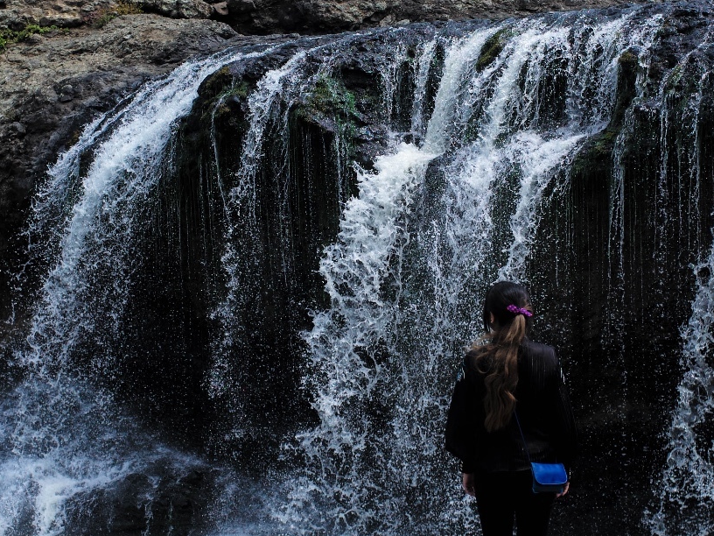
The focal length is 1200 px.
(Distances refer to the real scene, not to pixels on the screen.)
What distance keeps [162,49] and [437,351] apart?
577 centimetres

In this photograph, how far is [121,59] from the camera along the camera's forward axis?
1330 centimetres

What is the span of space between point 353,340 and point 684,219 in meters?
2.84

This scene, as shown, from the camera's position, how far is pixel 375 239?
9.86 metres

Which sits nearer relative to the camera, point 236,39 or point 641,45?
point 641,45

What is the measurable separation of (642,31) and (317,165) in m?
2.96

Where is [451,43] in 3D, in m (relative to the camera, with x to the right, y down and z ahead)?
(0.86, -2.03, 10.71)

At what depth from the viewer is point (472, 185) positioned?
9592mm

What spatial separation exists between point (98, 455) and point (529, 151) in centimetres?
485

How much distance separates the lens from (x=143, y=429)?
11.3m

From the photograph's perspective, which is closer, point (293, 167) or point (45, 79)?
point (293, 167)

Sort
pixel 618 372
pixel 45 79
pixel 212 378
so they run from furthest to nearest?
pixel 45 79 > pixel 212 378 > pixel 618 372

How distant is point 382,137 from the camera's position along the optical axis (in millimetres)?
10460

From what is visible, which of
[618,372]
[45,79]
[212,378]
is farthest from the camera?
[45,79]

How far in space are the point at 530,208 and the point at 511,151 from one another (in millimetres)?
613

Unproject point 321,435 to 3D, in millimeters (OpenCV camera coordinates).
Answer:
(-287, 1369, 9896)

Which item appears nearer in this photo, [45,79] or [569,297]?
[569,297]

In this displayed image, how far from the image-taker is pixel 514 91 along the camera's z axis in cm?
1006

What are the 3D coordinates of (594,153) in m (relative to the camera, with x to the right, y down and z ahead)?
(1.83, -0.88, 9.13)

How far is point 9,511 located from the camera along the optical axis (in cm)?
1071

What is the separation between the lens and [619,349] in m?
9.10

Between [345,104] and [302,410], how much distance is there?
106 inches

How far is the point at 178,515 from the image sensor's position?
33.1ft
